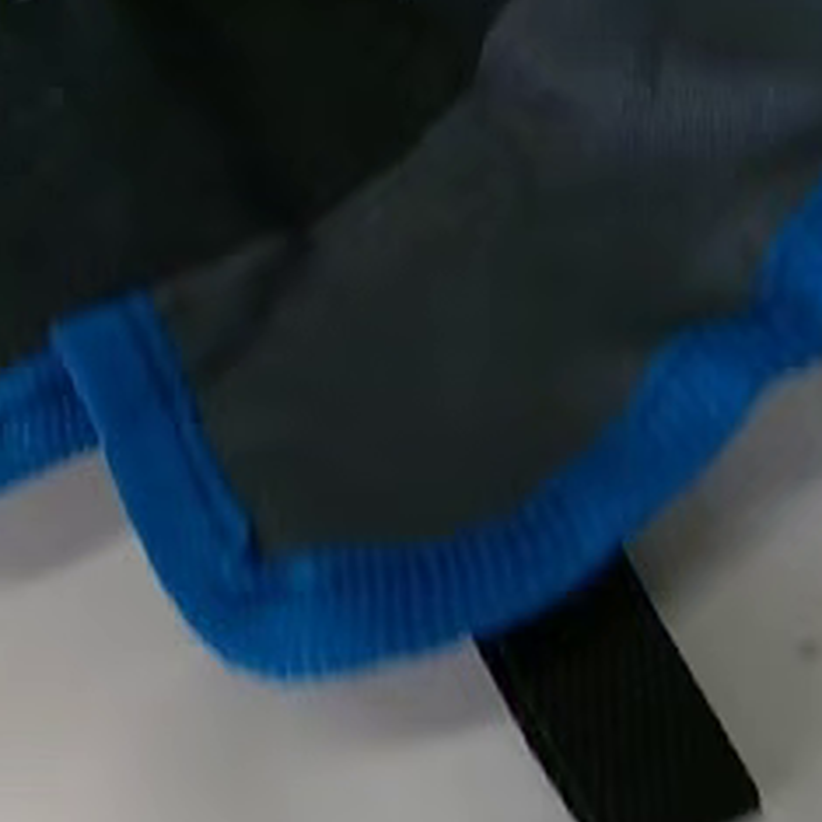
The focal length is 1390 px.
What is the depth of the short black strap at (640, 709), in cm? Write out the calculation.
Actual span: about 1.5 cm
Edges: (543, 766), (695, 679)
Span in the image = sqrt((695 - 543)^2 + (766 - 679)^2) = 175 px
Depth = focal length * actual span / span in the image = 1390 * 1.5 / 175 = 11.9 cm
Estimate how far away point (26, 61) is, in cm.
17.4
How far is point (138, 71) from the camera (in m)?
0.16
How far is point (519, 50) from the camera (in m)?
0.14
